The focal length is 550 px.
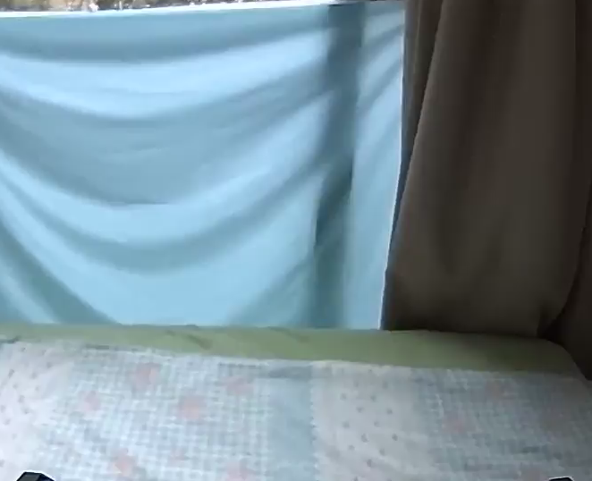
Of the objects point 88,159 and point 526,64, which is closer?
point 526,64

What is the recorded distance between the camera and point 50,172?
1.169m

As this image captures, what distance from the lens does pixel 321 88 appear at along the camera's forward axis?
112.3cm

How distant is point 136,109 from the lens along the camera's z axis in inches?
44.44

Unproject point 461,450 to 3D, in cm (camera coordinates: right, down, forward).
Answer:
(25.6, 31.4, 77.2)

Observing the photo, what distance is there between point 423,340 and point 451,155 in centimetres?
36.7

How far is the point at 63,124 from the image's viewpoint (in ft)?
3.712

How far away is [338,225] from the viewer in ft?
4.095

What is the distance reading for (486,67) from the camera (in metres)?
0.886

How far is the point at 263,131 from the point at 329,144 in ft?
0.467

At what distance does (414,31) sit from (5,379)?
958 millimetres

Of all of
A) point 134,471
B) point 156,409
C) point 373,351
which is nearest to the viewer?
point 134,471

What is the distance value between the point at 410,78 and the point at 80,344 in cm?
78.5

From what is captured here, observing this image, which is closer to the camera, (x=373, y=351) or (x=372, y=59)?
(x=373, y=351)

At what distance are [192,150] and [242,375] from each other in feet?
1.658

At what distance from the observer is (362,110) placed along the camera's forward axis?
1142 mm

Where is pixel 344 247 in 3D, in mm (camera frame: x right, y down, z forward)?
(111, 14, 1262)

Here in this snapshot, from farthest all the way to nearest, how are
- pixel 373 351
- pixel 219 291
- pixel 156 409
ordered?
pixel 219 291 → pixel 373 351 → pixel 156 409

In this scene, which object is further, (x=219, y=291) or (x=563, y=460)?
(x=219, y=291)

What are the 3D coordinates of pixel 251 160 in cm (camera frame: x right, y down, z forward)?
(-9.4, -17.3, 117.7)

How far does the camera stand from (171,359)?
0.951 m

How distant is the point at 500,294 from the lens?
103.8 centimetres

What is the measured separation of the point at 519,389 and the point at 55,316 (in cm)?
110.0
